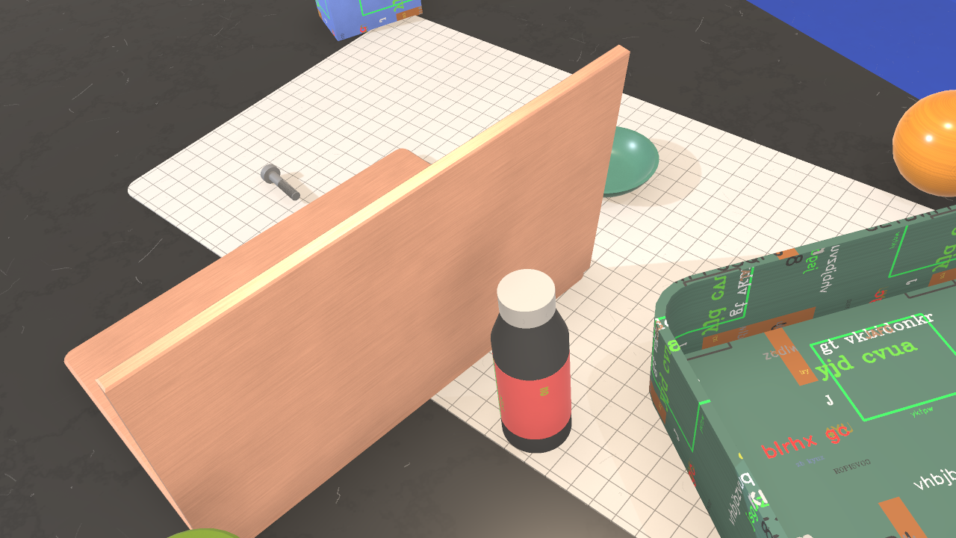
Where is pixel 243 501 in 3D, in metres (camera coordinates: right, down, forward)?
(-0.124, 0.123, 0.462)

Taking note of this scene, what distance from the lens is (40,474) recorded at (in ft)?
1.786

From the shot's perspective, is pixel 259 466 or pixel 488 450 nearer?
pixel 259 466

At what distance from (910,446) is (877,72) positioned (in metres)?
1.690

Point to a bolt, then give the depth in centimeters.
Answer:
(275,178), 71.0 centimeters

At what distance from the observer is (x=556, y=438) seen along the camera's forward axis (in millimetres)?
514

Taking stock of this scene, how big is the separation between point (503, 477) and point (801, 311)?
8.65 inches

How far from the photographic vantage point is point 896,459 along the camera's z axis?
1.612ft

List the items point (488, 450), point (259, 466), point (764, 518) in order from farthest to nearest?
point (488, 450) → point (259, 466) → point (764, 518)

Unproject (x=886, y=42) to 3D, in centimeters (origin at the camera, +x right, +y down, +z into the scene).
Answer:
(95.4, -52.8, 203.6)

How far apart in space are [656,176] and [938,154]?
0.644 feet

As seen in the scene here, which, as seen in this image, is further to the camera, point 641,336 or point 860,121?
point 860,121

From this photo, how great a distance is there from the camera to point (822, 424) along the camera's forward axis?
512 millimetres

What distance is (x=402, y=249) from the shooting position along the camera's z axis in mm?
422

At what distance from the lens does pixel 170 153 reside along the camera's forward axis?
76.9 cm

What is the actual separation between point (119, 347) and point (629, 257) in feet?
1.182

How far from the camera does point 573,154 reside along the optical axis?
0.488 meters

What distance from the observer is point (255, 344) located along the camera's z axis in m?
0.383
